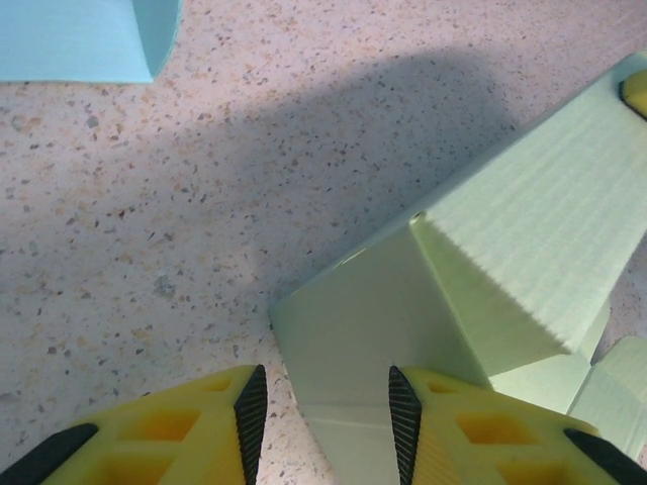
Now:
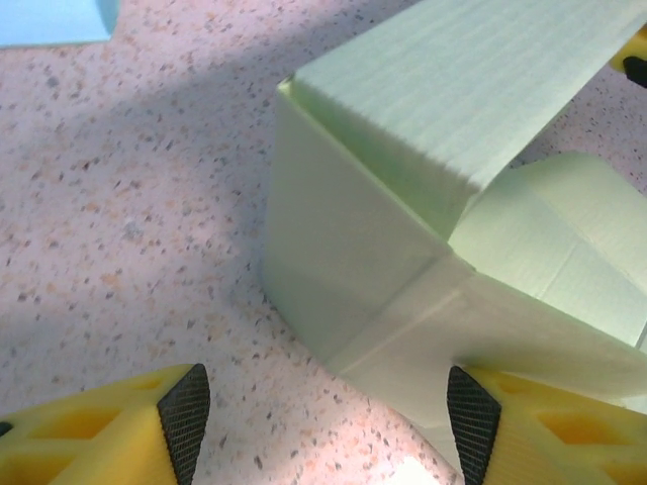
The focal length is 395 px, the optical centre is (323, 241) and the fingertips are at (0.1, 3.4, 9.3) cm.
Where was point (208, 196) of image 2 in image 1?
[237, 253]
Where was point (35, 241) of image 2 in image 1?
[68, 291]
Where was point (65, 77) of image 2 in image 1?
[105, 117]
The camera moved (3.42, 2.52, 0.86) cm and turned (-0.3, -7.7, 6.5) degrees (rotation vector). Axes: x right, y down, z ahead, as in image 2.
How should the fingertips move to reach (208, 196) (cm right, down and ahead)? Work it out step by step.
Same point in image 1: (237, 253)
Lens distortion: small
Corrected for the turn = (237, 253) rotated by (0.3, 7.7, -6.5) degrees = (293, 257)
Parallax in x = 293 - 208 = 85 px
Pixels from centre = 293 - 323 = -30 px
Depth = (focal length * move right - pixels from centre * move ahead) / parallax = (395 * 3.42 - (-30) * 0.86) / 85 = (1350.9 - (-25.8)) / 85 = 1376.7 / 85 = 16.2 cm
Right of the camera = (x - centre x) * depth / focal length = (208 - 323) * 16.2 / 395 = -4.7 cm
Down from the camera = (y - centre y) * depth / focal length = (196 - 241) * 16.2 / 395 = -1.8 cm
Offset = (right, down, depth) - fingertips = (-4.7, -1.8, 16.2) - (0.1, 3.4, 9.3) = (-4.8, -5.2, 6.9) cm
Between the fingers? no
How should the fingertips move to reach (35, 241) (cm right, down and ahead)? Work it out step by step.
Same point in image 1: (68, 291)
Lens distortion: small
Corrected for the turn = (68, 291) rotated by (0.3, 7.7, -6.5) degrees = (144, 309)
Parallax in x = 144 - 35 = 109 px
Pixels from centre = 144 - 323 = -179 px
Depth = (focal length * move right - pixels from centre * move ahead) / parallax = (395 * 3.42 - (-179) * 0.86) / 109 = (1350.9 - (-153.94)) / 109 = 1504.84 / 109 = 13.8 cm
Right of the camera = (x - centre x) * depth / focal length = (35 - 323) * 13.8 / 395 = -10.1 cm
Down from the camera = (y - centre y) * depth / focal length = (241 - 241) * 13.8 / 395 = 0.0 cm
Offset = (right, down, depth) - fingertips = (-10.1, 0.0, 13.8) - (0.1, 3.4, 9.3) = (-10.2, -3.4, 4.5) cm
Between the fingers? no
